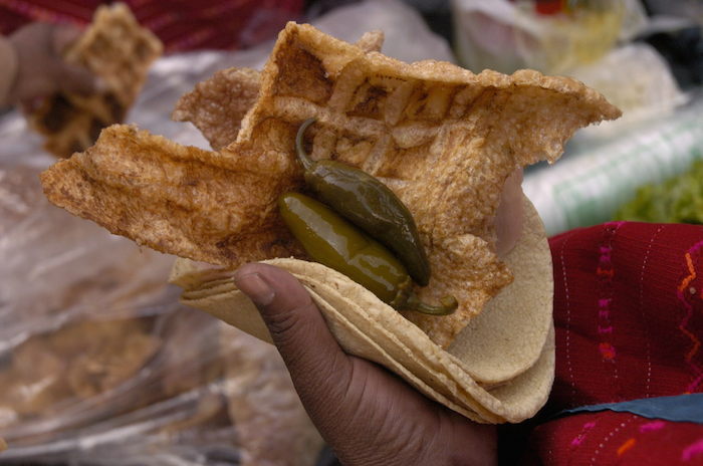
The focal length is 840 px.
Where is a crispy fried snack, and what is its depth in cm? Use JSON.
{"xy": [356, 128], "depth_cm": 35.4}
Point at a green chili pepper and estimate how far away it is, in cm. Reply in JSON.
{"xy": [353, 253], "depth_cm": 32.9}
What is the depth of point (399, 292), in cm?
32.7
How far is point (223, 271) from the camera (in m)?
0.347
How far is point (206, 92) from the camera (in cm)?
36.9
